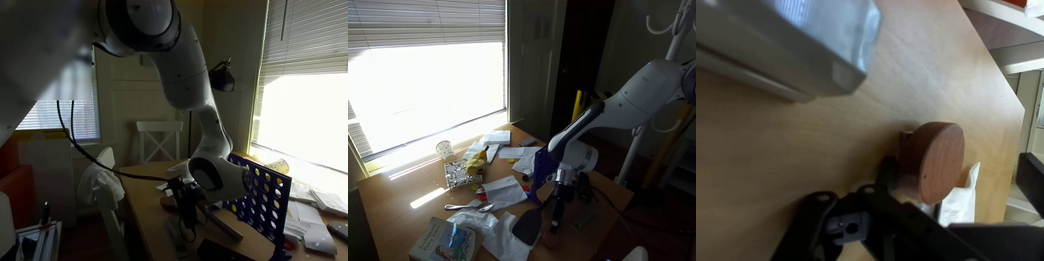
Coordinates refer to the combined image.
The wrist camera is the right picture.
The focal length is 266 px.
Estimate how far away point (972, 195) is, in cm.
31.2
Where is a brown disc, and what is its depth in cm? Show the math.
Position in the image: (941, 165)
Opposite edges: (922, 202), (935, 121)
Apparent size = √((935 - 922)² + (202 - 121)²) = 82 px
Actual size ≈ 5.0 cm
Depth = focal length × actual size / apparent size = 266 × 5.0 / 82 = 16.2 cm
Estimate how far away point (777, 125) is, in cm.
10.0
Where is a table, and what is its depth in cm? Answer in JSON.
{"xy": [765, 152], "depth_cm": 9.8}
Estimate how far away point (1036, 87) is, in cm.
116.0
